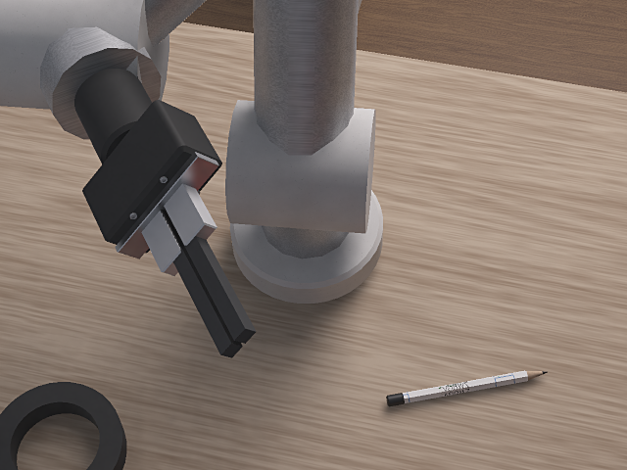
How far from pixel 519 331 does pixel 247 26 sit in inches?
53.71

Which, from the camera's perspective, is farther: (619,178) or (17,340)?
(619,178)

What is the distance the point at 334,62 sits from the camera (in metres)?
0.953

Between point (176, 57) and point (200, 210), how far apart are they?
53.5 centimetres

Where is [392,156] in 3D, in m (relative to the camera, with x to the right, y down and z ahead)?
(0.079, -0.079, 1.199)

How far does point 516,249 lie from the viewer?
1135 mm

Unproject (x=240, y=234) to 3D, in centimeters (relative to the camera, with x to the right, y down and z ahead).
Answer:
(-6.8, 0.0, 111.2)

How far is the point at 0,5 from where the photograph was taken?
879mm

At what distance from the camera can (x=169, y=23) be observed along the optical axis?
0.905 meters

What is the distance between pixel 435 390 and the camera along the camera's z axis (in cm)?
104.8

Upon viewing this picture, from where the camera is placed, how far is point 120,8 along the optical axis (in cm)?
87.2

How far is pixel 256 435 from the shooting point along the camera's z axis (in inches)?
40.95

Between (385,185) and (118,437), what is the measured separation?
1.189 feet

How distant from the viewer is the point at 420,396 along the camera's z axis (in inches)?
41.17

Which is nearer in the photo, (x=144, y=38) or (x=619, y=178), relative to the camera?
(x=144, y=38)

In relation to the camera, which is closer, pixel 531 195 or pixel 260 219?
pixel 260 219

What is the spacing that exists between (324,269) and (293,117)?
0.174m

